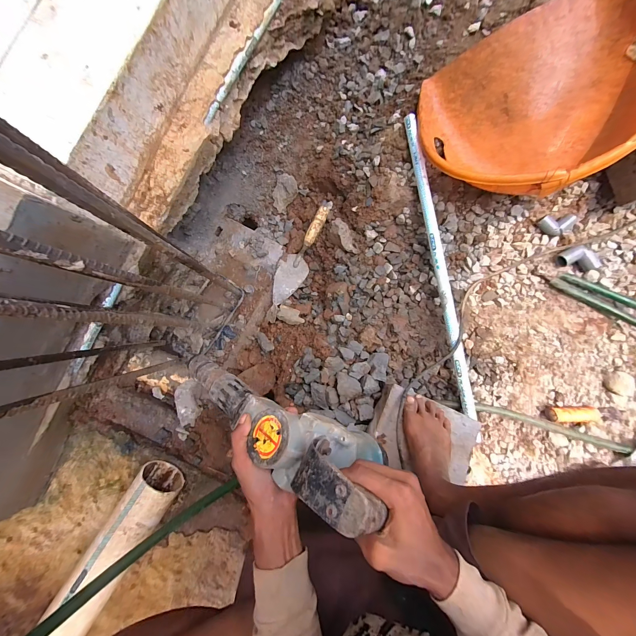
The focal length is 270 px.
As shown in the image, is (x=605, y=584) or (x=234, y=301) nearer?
(x=605, y=584)

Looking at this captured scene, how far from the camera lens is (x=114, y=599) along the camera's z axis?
591 mm

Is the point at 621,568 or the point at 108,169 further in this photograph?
the point at 108,169

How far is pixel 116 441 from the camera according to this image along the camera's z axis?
614mm

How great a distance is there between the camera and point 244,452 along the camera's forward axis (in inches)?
13.43

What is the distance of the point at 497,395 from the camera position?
67.4 centimetres

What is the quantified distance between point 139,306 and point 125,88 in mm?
423

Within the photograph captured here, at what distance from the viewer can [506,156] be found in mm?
622

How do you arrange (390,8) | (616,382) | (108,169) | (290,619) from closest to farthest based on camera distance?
(290,619)
(108,169)
(616,382)
(390,8)

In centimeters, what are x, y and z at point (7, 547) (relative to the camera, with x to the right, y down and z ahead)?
(-66.1, 48.9, 58.1)

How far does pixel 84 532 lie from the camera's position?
59.1 cm

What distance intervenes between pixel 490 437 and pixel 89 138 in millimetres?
980

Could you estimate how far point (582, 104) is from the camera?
1.787 ft

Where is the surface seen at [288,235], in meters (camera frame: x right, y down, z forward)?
(-0.089, -0.246, 0.815)

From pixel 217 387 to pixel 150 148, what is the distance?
47.5cm

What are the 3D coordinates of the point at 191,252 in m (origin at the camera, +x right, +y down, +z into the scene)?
(-0.352, -0.182, 0.760)

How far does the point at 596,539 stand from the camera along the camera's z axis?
0.240m

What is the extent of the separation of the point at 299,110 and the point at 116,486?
3.515 feet

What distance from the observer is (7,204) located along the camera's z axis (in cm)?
32.9

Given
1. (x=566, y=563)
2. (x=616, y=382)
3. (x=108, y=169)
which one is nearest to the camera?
(x=566, y=563)

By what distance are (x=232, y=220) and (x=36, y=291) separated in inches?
20.15

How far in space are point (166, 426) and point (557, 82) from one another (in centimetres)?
112.7

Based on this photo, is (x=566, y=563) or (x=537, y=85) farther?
(x=537, y=85)
